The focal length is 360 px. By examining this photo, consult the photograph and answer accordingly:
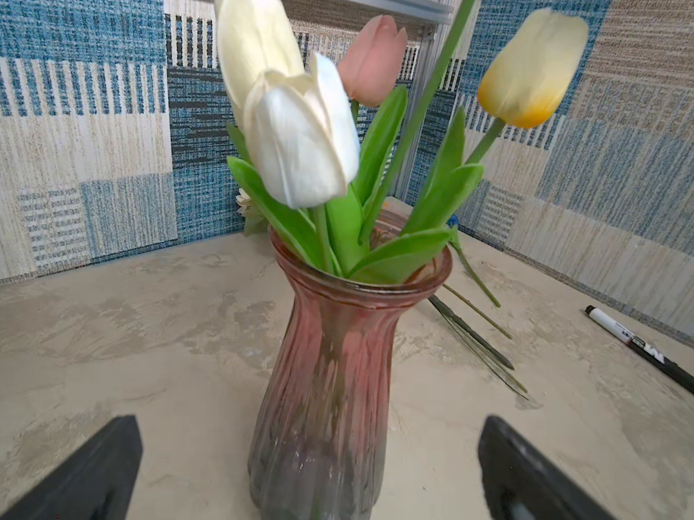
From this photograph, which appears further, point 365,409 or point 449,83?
point 449,83

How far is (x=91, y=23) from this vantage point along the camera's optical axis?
0.368 meters

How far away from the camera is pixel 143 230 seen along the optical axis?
0.517 meters

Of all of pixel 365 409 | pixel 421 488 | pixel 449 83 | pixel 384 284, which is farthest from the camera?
pixel 449 83

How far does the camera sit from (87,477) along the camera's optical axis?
0.072 meters

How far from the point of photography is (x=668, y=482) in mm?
376

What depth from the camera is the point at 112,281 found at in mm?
438

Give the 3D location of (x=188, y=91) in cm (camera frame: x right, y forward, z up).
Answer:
(-23.2, 48.1, 23.1)

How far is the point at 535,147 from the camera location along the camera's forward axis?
70.0cm

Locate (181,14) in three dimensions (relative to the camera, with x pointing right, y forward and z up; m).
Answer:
(-0.221, 0.431, 0.306)

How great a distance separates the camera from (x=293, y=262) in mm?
162

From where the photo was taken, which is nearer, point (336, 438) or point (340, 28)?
point (336, 438)

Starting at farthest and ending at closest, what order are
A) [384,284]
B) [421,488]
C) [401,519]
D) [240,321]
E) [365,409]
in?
[240,321] > [421,488] > [401,519] > [365,409] > [384,284]

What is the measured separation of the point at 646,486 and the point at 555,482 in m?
0.399

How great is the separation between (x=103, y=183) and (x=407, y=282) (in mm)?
465

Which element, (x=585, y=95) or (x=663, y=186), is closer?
(x=663, y=186)

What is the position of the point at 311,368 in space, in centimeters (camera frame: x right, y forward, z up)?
(-2.2, 20.4, -5.7)

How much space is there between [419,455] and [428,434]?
0.025 meters

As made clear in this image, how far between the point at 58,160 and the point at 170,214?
0.539 feet

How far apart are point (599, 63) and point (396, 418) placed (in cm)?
61.5

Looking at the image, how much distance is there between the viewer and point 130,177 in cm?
47.3

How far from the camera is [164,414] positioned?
0.314m

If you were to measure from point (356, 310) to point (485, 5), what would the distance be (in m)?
0.765
